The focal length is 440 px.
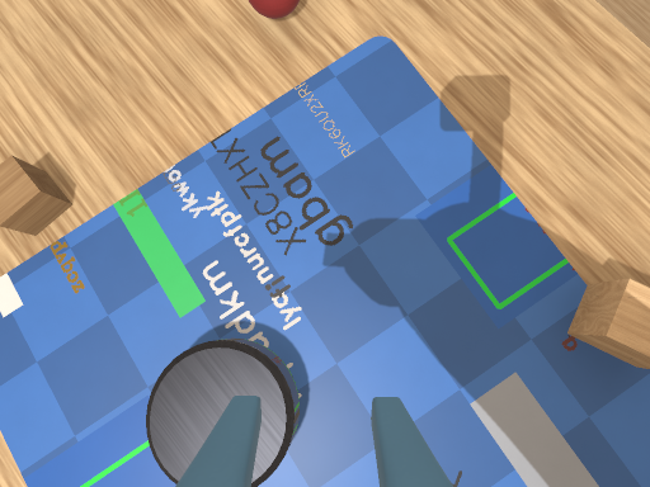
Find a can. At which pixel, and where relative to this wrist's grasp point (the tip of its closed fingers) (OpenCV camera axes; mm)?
(206, 396), offset (-65, 50, 151)

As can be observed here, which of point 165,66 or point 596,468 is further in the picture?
point 165,66

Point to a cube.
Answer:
(28,197)

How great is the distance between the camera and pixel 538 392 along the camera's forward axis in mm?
271

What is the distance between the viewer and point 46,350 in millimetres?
293

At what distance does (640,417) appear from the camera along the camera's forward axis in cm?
26.5

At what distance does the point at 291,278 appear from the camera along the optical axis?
29.1cm

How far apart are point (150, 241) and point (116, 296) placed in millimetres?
43

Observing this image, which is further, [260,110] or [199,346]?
[260,110]

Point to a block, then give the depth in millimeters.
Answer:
(616, 320), 234 millimeters

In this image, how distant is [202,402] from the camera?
0.811 feet

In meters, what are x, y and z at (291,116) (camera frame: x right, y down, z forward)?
(-0.024, -0.090, 0.311)

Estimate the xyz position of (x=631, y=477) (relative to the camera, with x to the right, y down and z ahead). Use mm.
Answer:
(181, 138, 260)

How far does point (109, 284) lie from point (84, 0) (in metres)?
0.22

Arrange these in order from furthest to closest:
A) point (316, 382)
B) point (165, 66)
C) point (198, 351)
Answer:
point (165, 66)
point (316, 382)
point (198, 351)

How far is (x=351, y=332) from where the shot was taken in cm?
28.3

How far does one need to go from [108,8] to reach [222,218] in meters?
0.19

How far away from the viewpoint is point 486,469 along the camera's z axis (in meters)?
0.27

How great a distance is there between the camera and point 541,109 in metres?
0.30

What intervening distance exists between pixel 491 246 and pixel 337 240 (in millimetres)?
101
